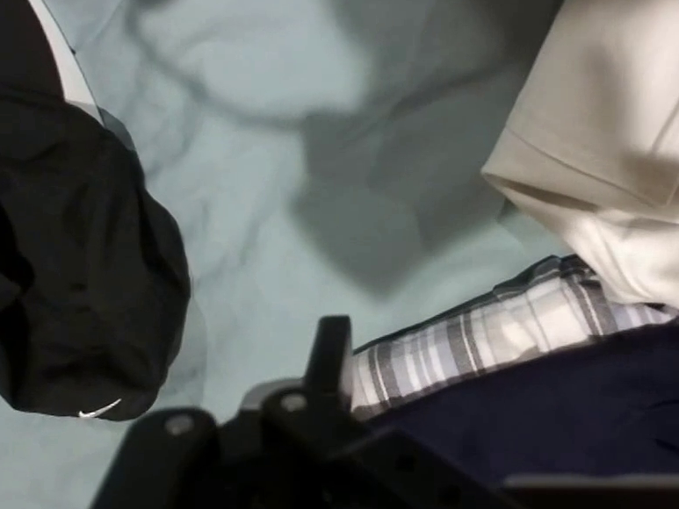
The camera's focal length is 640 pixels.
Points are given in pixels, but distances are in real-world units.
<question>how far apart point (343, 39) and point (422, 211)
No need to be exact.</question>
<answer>about 10 cm</answer>
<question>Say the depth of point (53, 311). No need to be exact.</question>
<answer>about 37 cm</answer>
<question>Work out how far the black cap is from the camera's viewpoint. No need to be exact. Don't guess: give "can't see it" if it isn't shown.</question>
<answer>about 36 cm</answer>
